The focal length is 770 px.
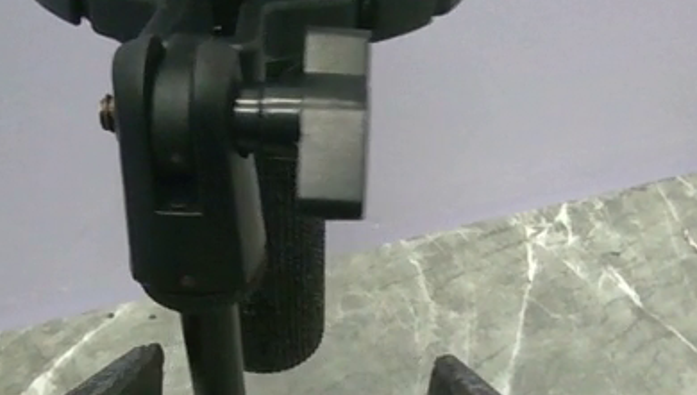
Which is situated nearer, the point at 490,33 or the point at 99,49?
the point at 99,49

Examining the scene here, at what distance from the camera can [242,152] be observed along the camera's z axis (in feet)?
0.371

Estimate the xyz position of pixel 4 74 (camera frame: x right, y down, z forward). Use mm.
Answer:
(-144, -51, 324)

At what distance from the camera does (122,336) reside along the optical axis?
0.388 metres

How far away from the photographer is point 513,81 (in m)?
0.423

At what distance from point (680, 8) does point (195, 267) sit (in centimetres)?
39.2

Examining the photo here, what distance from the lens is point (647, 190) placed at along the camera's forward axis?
19.49 inches

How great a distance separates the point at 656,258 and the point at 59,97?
33.1cm

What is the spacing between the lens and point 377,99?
39.6 centimetres

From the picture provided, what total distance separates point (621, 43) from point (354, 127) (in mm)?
367

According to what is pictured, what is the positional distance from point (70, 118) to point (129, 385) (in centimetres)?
25.1

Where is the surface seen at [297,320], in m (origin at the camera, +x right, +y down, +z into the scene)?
(-0.015, 0.036, 0.224)

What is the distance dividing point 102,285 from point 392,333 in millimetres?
153

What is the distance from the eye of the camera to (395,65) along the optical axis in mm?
390

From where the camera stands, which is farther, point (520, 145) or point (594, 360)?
point (520, 145)

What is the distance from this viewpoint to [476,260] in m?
0.439

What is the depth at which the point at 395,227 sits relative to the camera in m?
0.446

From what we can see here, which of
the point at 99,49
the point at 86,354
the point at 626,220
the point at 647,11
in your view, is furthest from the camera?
the point at 626,220

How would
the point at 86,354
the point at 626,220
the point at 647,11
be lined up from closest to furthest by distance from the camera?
the point at 86,354
the point at 647,11
the point at 626,220

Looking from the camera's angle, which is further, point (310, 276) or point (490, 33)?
point (490, 33)

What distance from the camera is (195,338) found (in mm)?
138

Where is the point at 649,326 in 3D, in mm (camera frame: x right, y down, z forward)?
(158, 68, 404)

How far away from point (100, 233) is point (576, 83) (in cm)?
26.8
